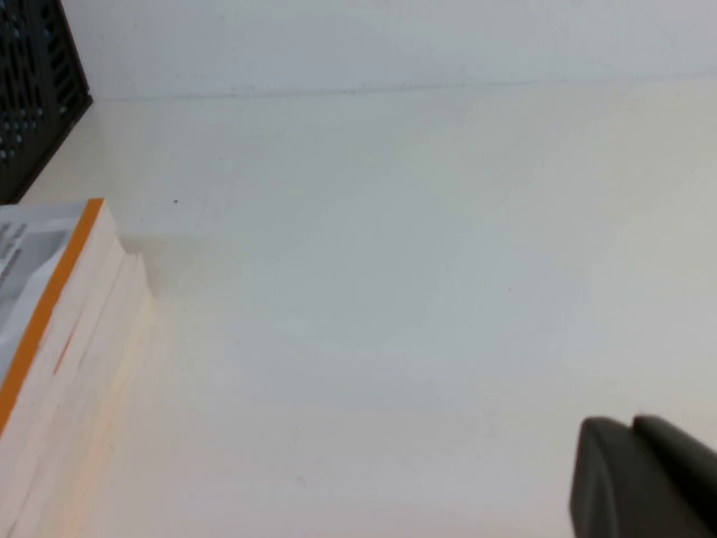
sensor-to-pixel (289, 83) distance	56.6 cm
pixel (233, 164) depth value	48.8 cm
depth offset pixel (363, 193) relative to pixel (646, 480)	35.9 cm
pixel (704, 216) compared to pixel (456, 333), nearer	Pixel (456, 333)
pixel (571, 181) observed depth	44.7 cm
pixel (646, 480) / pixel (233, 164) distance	43.0 cm
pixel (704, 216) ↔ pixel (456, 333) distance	18.1 cm
